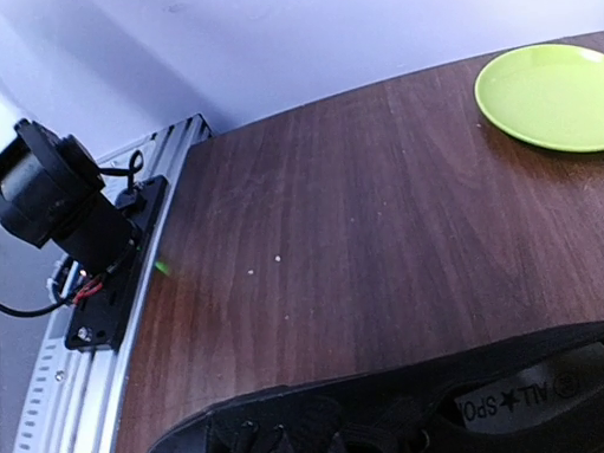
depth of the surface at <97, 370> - 28.3 centimetres
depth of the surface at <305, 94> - 47.4 centimetres
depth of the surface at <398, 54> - 42.8 centimetres
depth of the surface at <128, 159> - 49.2 centimetres
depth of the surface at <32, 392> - 29.2 centimetres
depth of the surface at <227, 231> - 33.0 centimetres
